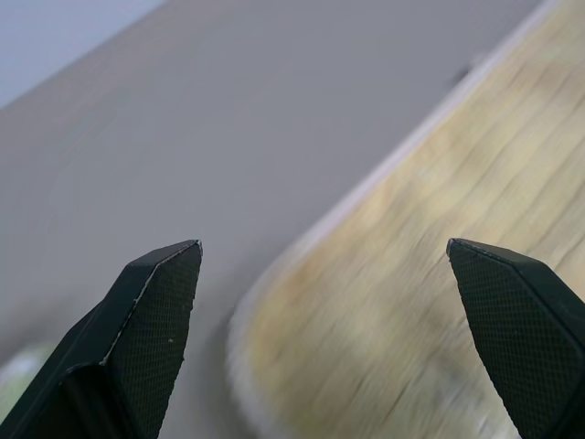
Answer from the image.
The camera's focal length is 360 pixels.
From this vantage point, how far off is the spot at column 452, row 76, in centimeters? A rough figure will do.
About 23 centimeters from the camera.
Is the spot at column 496, row 61 further back in the scene than the spot at column 302, row 251? True or false?
True
Let me know whether the spot at column 292, row 324 is farther from the camera than 7 centimeters. True or false?
True
Tell me how far it is between the spot at column 292, row 324 and the spot at column 473, row 227. [centimeters] A rough figure will do.
That's roughly 9 centimeters.
